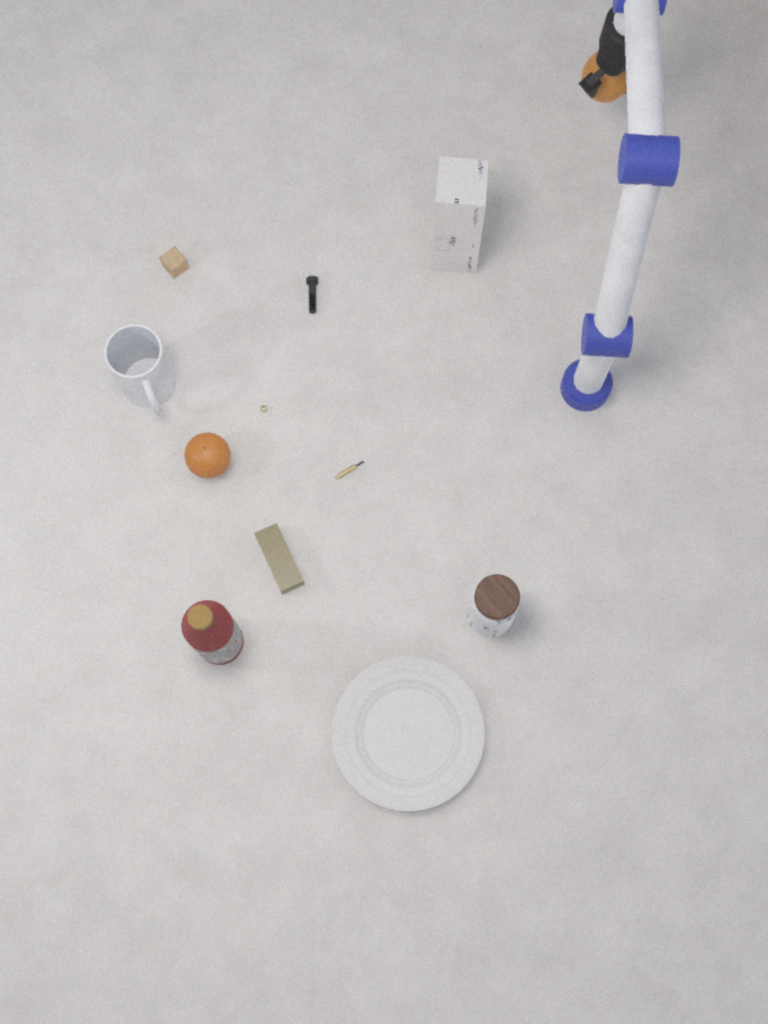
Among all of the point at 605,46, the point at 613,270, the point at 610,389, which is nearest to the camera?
the point at 613,270

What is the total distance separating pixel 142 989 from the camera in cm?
150.8

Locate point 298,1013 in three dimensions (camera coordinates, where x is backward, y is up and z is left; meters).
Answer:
(-1.499, -0.632, 0.108)

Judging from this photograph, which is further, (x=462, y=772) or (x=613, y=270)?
(x=462, y=772)

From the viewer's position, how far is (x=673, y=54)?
1.880 meters

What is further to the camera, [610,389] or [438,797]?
[610,389]

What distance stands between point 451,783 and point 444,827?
0.058 metres

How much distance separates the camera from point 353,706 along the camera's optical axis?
1.591m

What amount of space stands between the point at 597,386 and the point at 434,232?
31.4 cm

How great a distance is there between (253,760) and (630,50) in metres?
1.004

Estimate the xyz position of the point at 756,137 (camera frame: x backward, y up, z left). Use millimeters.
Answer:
(-1838, 578, -575)

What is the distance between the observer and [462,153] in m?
1.834

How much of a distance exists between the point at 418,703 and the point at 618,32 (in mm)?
911

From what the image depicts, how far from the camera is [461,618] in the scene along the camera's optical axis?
64.37 inches

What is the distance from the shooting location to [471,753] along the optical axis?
61.88 inches

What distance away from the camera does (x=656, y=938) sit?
152.0 centimetres

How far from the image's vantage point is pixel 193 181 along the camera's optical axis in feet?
5.983

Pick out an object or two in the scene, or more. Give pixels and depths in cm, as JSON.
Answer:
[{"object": "plate", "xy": [408, 733], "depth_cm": 158.9}, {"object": "bottle", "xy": [212, 632], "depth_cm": 147.9}]
